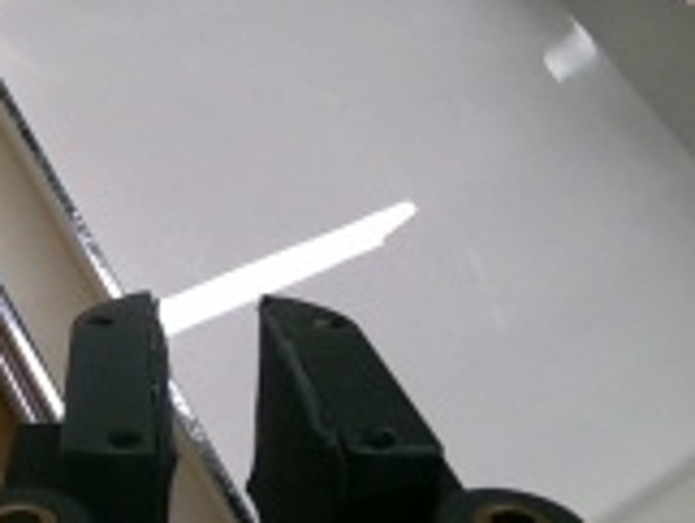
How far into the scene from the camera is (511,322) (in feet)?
0.62

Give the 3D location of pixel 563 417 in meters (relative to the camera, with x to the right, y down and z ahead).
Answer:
(0.038, 0.029, 0.183)

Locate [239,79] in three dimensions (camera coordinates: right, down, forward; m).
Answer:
(-0.022, -0.036, 0.187)

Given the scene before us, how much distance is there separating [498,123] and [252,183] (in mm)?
66

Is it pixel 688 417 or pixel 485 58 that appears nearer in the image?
pixel 688 417

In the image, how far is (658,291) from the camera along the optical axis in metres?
0.21

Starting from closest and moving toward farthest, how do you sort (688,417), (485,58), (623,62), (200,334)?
(200,334)
(688,417)
(485,58)
(623,62)

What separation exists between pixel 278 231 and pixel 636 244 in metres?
0.09

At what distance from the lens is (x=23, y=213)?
13.5 cm

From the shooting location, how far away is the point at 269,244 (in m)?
0.17

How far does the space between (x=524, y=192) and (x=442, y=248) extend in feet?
0.10

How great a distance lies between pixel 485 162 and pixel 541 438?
0.06m

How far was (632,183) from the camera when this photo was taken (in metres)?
0.23

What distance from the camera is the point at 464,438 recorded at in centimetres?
17.0

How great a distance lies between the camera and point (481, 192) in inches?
8.02

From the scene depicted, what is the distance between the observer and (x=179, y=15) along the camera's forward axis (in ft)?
0.62

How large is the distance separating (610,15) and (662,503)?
0.391ft

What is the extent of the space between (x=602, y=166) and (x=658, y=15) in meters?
0.04

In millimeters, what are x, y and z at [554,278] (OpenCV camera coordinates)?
(39, 4, 201)

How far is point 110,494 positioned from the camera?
0.07 m

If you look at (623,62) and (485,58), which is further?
(623,62)

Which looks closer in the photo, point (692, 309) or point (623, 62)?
point (692, 309)

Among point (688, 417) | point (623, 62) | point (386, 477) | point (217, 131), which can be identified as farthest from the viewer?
point (623, 62)
